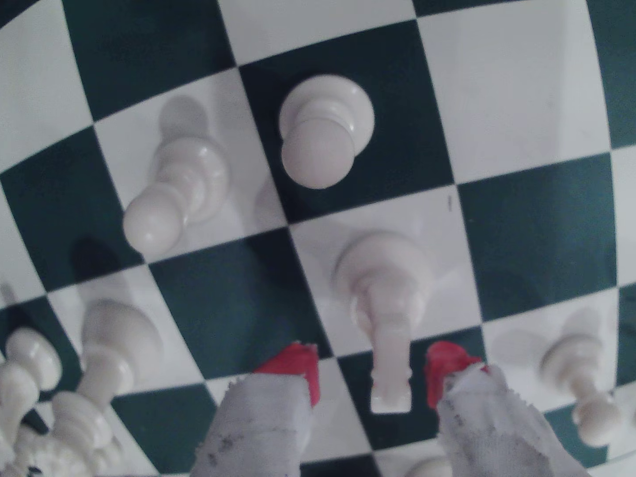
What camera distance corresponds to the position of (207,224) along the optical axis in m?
0.120

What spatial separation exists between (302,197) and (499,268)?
4.7 centimetres

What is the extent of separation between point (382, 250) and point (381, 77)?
3.7 cm

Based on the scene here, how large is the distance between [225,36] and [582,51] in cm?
7.4

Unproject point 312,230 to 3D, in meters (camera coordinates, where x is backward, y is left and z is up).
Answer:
(-0.119, 0.001, 0.002)

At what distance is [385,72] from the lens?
10.3 cm

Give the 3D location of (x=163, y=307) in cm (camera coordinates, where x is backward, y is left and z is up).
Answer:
(-13.1, 3.9, -1.7)

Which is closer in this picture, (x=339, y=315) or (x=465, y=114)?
(x=465, y=114)

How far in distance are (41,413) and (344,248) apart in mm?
125

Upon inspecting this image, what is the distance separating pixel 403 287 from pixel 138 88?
0.071 meters

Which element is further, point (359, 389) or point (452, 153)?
point (359, 389)

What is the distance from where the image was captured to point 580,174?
10.8 centimetres

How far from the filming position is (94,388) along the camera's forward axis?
11.3cm

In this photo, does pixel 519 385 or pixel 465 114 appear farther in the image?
pixel 519 385

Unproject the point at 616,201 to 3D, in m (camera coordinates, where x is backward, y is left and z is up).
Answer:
(-0.110, -0.068, 0.009)

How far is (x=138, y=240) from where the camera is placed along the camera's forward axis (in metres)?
0.090

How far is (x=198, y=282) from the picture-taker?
0.127m

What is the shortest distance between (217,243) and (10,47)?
0.077 meters

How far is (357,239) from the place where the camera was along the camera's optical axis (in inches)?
4.68

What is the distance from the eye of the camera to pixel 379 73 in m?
0.103

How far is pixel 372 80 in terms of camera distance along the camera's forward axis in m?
0.104
